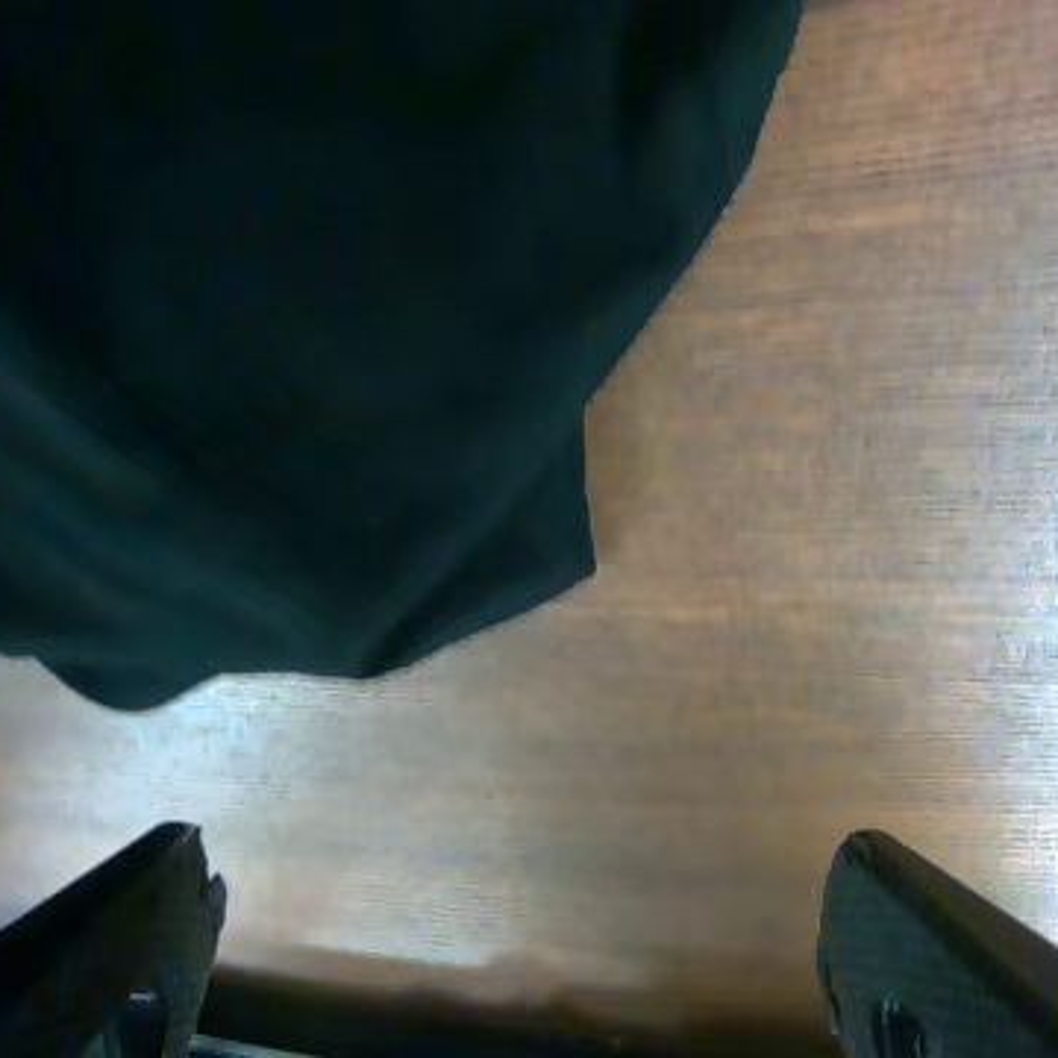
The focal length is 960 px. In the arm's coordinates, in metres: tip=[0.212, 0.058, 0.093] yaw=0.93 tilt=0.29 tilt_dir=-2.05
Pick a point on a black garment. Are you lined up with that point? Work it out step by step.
Black garment: pixel (124, 304)
Going straight down, the gripper lands at: (675, 470)
Error right in the image ~ -0.106 m
Error up in the image ~ 0.028 m
Image right, in the arm's axes = (cos(yaw), sin(yaw)) = (cos(0.93), sin(0.93)) = (0.598, 0.802)
Image up, in the arm's axes = (-sin(yaw), cos(yaw)) = (-0.802, 0.598)
Move = error right * image right + error up * image up = -0.106 * (0.598, 0.802) + 0.028 * (-0.802, 0.598) = (-0.086, -0.068) m
Target = tip + move = (0.212, 0.058) + (-0.086, -0.068) = (0.126, -0.010) m
Distance to move = sqrt((-0.086)**2 + (-0.068)**2) = 0.110 m
Lined up (within 0.02 m)? 0.110 >= 0.02, so no
